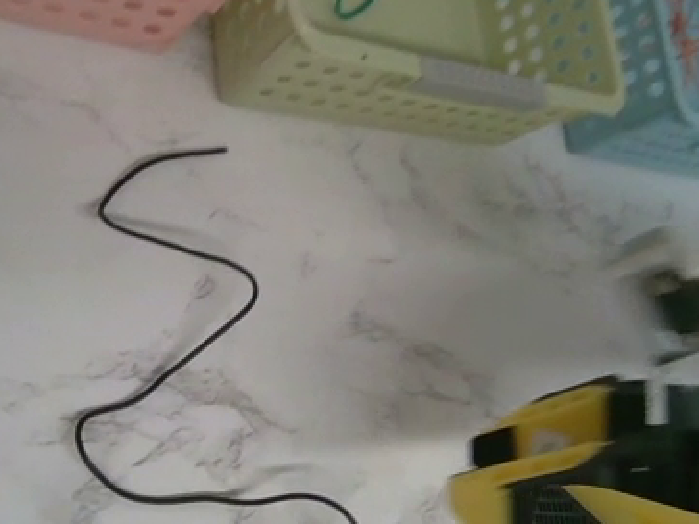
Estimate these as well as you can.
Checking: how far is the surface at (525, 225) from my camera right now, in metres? 0.475 m
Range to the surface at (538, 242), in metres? 0.478 m
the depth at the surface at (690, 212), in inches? 23.0 in
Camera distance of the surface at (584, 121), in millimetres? 506 mm
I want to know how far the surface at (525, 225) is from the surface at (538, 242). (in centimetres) 1.4 cm
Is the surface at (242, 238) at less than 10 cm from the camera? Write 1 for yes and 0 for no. 0
